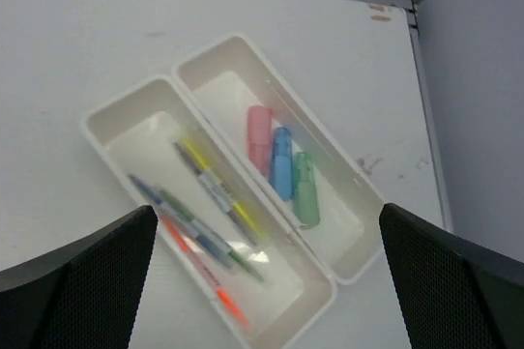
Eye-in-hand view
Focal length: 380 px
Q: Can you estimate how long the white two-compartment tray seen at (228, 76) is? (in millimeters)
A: 272 millimeters.
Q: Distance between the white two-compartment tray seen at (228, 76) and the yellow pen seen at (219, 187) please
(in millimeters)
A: 138 millimeters.
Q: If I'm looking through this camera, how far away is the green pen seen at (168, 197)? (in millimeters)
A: 388 millimeters.
